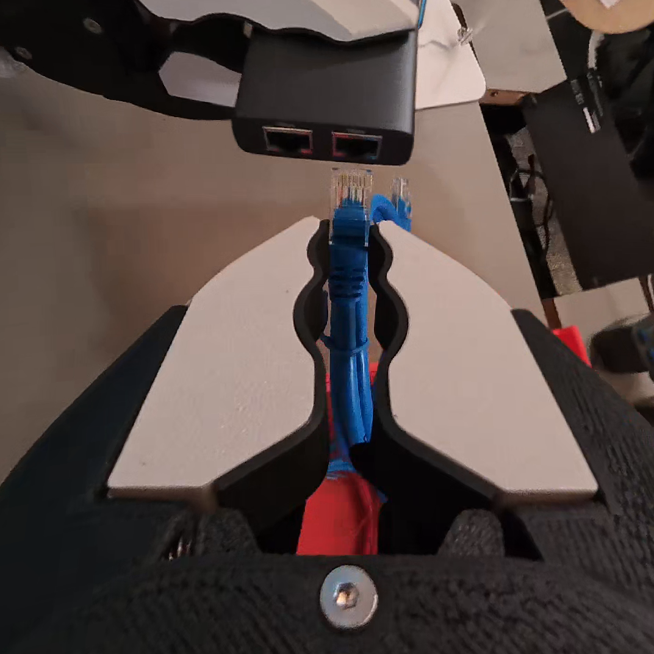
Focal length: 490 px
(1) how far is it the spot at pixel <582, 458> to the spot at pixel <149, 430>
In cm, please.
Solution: Measured point to point, the spot at pixel <582, 458> and the spot at pixel <149, 430> are 6.1 cm apart.
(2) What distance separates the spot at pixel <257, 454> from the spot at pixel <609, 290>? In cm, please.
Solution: A straight line from the spot at pixel <257, 454> to the spot at pixel <609, 290> would be 59.8 cm long.
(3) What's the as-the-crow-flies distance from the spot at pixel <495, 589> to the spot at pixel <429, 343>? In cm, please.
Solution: The spot at pixel <495, 589> and the spot at pixel <429, 343> are 4.1 cm apart.
